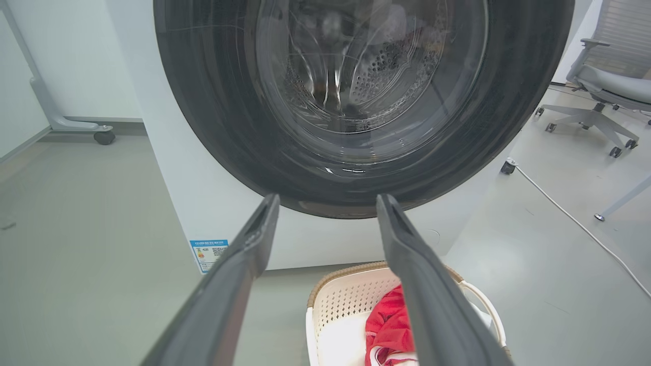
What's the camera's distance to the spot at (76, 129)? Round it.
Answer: 82cm
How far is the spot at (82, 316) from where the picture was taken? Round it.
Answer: 44cm
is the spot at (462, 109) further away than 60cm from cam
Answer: no
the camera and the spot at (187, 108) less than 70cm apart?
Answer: yes
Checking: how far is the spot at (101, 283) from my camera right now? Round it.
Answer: 49cm
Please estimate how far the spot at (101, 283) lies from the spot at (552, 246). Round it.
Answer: 128cm
